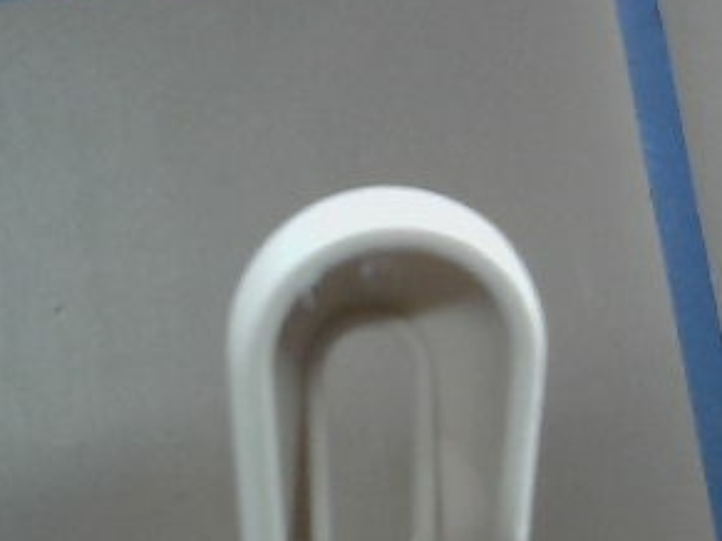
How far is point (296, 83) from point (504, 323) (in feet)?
0.423

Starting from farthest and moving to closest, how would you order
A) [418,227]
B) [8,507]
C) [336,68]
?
[336,68] > [8,507] > [418,227]

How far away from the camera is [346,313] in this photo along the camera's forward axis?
145 mm

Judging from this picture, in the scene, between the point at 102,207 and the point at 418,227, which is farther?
the point at 102,207

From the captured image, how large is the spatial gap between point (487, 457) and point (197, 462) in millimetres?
114

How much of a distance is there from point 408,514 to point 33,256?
0.098 m

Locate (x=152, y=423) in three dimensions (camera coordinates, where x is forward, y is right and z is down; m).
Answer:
(0.244, -0.045, 0.033)

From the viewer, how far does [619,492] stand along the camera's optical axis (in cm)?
25.3

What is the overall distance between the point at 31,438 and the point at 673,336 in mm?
141

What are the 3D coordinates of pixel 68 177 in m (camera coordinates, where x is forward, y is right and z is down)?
(0.250, -0.063, -0.020)

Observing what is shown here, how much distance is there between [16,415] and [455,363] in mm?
130

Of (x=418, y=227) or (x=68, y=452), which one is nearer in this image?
(x=418, y=227)

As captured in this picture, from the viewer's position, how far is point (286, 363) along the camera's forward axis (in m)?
0.133

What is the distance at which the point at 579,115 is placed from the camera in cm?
26.4

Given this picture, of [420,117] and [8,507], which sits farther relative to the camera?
[420,117]

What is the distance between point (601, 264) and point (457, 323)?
122 millimetres

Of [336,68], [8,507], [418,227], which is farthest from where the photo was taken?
[336,68]

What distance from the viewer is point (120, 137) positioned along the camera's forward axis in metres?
0.252

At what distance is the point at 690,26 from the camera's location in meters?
0.269

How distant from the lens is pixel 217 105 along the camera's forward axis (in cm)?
25.5

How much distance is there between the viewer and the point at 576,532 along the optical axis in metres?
0.250

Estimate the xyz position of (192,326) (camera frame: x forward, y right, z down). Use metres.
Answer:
(0.248, -0.036, 0.012)

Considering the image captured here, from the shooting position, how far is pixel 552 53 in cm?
26.5
